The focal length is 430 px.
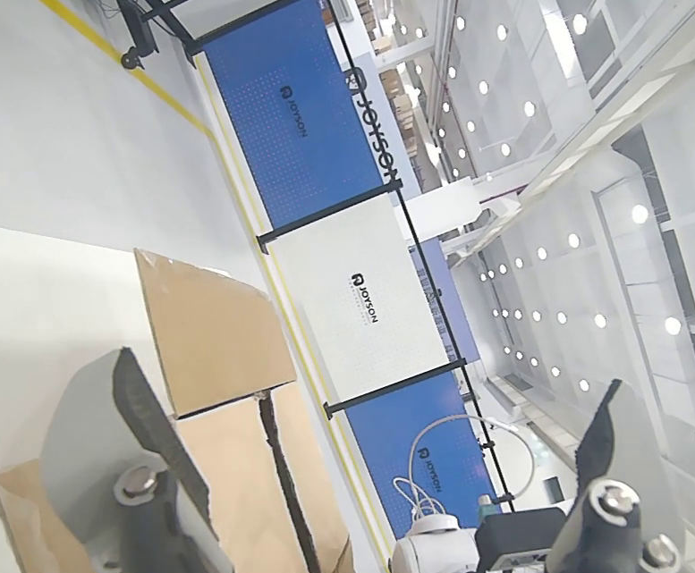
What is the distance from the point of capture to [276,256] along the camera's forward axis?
3.363 meters

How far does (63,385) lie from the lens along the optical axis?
0.408 m

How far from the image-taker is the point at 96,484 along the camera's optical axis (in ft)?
0.265

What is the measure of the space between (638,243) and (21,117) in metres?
5.764

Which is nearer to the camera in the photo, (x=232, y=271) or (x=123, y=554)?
(x=123, y=554)

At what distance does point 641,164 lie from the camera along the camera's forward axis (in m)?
4.862

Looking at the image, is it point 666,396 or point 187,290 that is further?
point 666,396

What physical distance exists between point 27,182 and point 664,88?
5.302 metres

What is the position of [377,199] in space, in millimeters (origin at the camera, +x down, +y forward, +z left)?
(-616, 3232, -217)

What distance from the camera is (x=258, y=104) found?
3.420 m

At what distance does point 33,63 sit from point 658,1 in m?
4.747

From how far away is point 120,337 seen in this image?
1.700 feet

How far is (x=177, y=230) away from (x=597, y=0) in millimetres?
4771

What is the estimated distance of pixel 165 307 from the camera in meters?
0.309

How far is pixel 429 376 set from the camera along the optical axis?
126.33 inches

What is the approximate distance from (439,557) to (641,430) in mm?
367

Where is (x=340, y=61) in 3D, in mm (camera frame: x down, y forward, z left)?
(-1619, 3402, 44)

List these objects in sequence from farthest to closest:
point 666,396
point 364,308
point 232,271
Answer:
point 666,396
point 364,308
point 232,271

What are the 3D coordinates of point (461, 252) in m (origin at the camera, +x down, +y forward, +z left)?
(-0.585, 7.433, -1.950)

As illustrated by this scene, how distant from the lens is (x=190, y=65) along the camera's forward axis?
358.9 cm

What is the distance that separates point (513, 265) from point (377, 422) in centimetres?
499.5

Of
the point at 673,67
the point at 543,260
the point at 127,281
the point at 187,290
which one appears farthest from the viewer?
the point at 543,260

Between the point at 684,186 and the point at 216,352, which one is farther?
the point at 684,186
